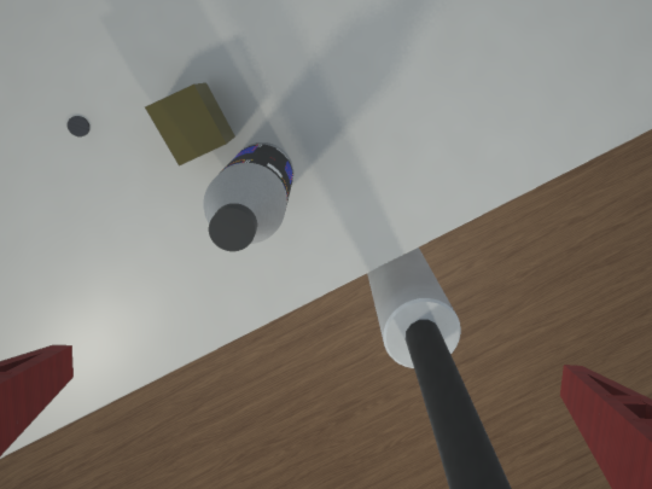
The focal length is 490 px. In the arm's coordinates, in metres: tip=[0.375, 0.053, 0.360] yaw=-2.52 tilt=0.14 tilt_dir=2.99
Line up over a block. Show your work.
Block: at (191, 122)
Going straight down, the gripper lands at: (319, 135)
Error right in the picture: about -0.114 m
Error up in the picture: about 0.014 m
Picture right, in the arm's axes = (cos(yaw), sin(yaw)) = (cos(-2.52), sin(-2.52)) = (-0.813, -0.582)
Picture up, in the arm's axes = (-sin(yaw), cos(yaw)) = (0.582, -0.813)
Move = error right * picture right + error up * picture up = -0.114 * (-0.813, -0.582) + 0.014 * (0.582, -0.813) = (0.101, 0.055) m
New position = tip + move = (0.375, 0.053) + (0.101, 0.055) = (0.476, 0.108) m
Length of the move = sqrt(0.101^2 + 0.055^2) = 0.115 m
Lined up to begin with (within 0.02 m)? 0.115 >= 0.02, so no
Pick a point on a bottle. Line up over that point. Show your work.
Bottle: at (249, 197)
Going straight down, the gripper lands at: (319, 135)
Error right in the picture: about -0.049 m
Error up in the picture: about -0.024 m
Picture right, in the arm's axes = (cos(yaw), sin(yaw)) = (cos(-2.52), sin(-2.52)) = (-0.813, -0.582)
Picture up, in the arm's axes = (-sin(yaw), cos(yaw)) = (0.582, -0.813)
Move = error right * picture right + error up * picture up = -0.049 * (-0.813, -0.582) + (-0.024) * (0.582, -0.813) = (0.026, 0.048) m
New position = tip + move = (0.375, 0.053) + (0.026, 0.048) = (0.401, 0.101) m
Length of the move = sqrt(0.026^2 + 0.048^2) = 0.055 m
Lined up to begin with (within 0.02 m)? 0.055 >= 0.02, so no
